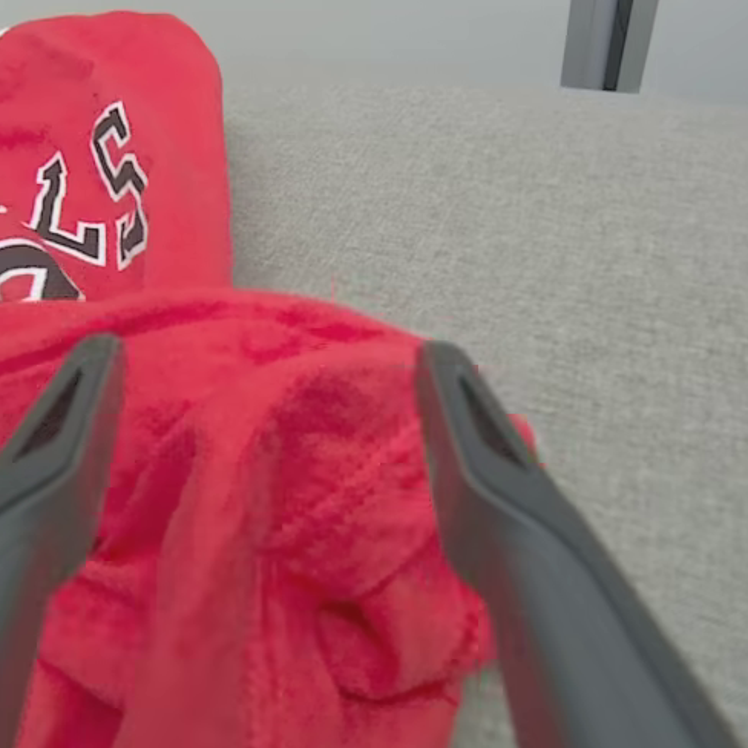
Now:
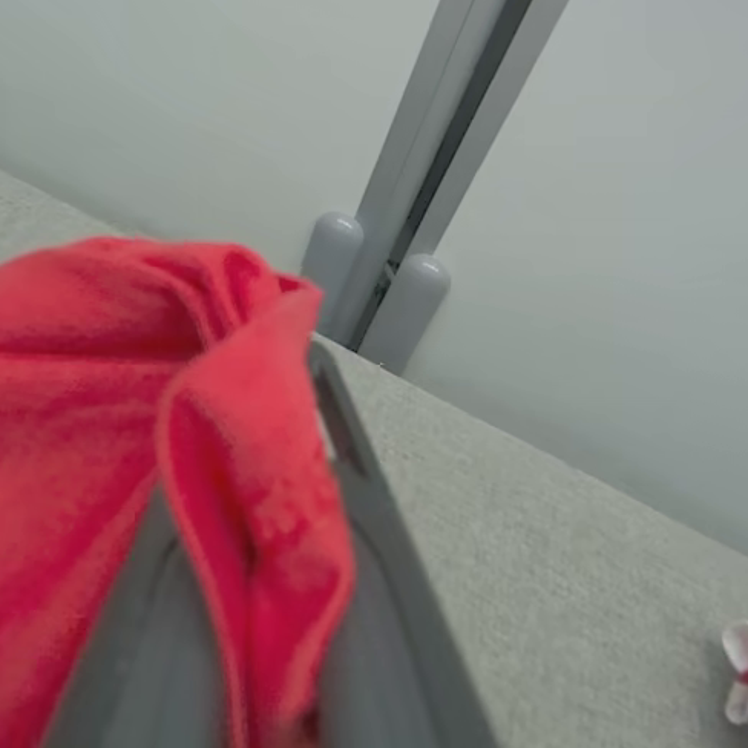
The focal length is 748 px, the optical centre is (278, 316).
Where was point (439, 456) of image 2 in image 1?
[718, 105]
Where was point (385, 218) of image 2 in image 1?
[583, 81]
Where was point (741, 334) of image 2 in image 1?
out of view
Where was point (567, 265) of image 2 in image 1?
out of view
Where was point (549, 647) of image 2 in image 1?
out of view
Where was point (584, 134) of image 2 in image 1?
out of view
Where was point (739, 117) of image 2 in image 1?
out of view
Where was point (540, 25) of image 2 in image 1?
out of view
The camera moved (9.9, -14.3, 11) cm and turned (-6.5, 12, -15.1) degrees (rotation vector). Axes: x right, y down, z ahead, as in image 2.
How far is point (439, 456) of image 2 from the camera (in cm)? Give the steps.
In image 1: (718, 105)
Lens distortion: small
Corrected for the turn = (718, 105) rotated by (6.5, -12, 15.1) degrees = (584, 133)
Shift in y = 133 - 456 = -323 px
Pixels from centre = 133 - 316 = -183 px
Depth = (focal length × move down - pixels from centre × move ahead) / shift = (748 × (-14.3) - (-183) × 11) / (-323) = (-10696.4 - (-2013)) / (-323) = -8683.4 / (-323) = 26.9 cm
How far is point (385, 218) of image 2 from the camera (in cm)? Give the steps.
In image 1: (583, 81)
Lens distortion: small
Corrected for the turn = (583, 81) rotated by (6.5, -12, 15.1) degrees = (480, 71)
Shift in y = 71 - 218 = -147 px
Pixels from centre = 71 - 316 = -245 px
Depth = (focal length × move down - pixels from centre × move ahead) / shift = (748 × (-14.3) - (-245) × 11) / (-147) = (-10696.4 - (-2695)) / (-147) = -8001.4 / (-147) = 54.4 cm
